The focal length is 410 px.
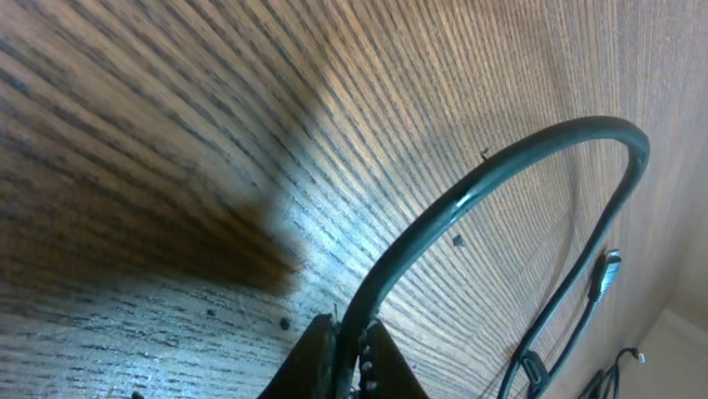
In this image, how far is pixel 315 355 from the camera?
7.2 centimetres

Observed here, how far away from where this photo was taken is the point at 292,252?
0.305 feet

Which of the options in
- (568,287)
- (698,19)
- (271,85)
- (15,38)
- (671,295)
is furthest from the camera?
(671,295)

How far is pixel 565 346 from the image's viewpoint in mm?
349

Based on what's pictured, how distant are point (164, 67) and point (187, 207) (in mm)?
24

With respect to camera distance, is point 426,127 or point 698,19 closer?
point 426,127

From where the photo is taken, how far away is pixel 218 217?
0.251ft

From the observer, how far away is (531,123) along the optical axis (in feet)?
0.46

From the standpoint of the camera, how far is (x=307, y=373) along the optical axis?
66mm

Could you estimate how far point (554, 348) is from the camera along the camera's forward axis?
0.33m

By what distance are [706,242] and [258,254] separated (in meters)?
0.84

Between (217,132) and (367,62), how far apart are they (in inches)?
1.34

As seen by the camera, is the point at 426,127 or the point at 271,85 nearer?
the point at 271,85

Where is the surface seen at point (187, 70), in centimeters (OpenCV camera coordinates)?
(-2.6, -2.0, 6.2)

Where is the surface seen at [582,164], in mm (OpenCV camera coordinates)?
(106, -16, 188)

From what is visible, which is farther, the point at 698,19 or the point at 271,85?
the point at 698,19

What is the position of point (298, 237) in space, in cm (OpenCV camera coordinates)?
(-1.2, 0.9, 9.2)

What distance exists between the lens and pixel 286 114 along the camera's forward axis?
7.6 centimetres

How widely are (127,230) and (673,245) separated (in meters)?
0.65

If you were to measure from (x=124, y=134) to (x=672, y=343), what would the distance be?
46.89 inches

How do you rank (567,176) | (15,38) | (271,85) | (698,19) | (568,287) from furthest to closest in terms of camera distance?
1. (568,287)
2. (698,19)
3. (567,176)
4. (271,85)
5. (15,38)

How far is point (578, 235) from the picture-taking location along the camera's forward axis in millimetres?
233
